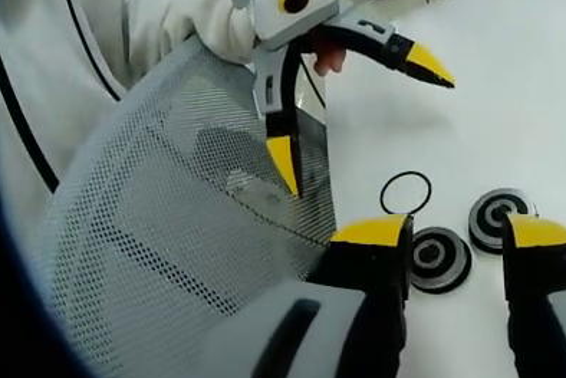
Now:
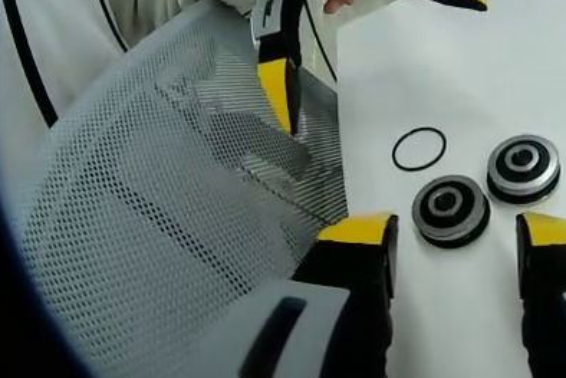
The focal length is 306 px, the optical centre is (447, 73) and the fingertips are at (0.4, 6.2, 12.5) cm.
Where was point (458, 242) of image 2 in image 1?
[442, 289]
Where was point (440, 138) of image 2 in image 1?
[425, 183]
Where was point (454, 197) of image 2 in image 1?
[437, 250]
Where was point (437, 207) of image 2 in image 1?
[421, 259]
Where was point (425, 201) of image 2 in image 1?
[411, 252]
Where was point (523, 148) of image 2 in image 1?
[502, 203]
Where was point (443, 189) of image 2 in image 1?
[427, 241]
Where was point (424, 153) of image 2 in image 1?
[410, 197]
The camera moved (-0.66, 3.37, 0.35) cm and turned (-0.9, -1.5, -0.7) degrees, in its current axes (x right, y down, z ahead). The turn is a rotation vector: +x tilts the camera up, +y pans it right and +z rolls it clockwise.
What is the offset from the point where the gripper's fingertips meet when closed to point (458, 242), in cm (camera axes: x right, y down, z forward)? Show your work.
Same point in image 1: (442, 289)
Lens distortion: too large to triangulate
Estimated depth: about 14.1 cm
Right of the camera: about 0.5 cm
Down from the camera: about 8.8 cm
Offset = (right, down, depth) - fingertips = (0.5, 8.8, 14.1) - (0.4, 6.2, 12.5) = (0.1, 2.6, 1.6) cm
Between the fingers? no
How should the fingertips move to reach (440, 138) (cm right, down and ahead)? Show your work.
Same point in image 1: (425, 183)
Lens distortion: too large to triangulate
Estimated depth: about 22.8 cm
Right of the camera: about -0.5 cm
Down from the camera: about 5.0 cm
Offset = (right, down, depth) - fingertips = (-0.5, 5.0, 22.8) - (0.4, 6.2, 12.5) = (-0.9, -1.2, 10.3) cm
Between the fingers? no
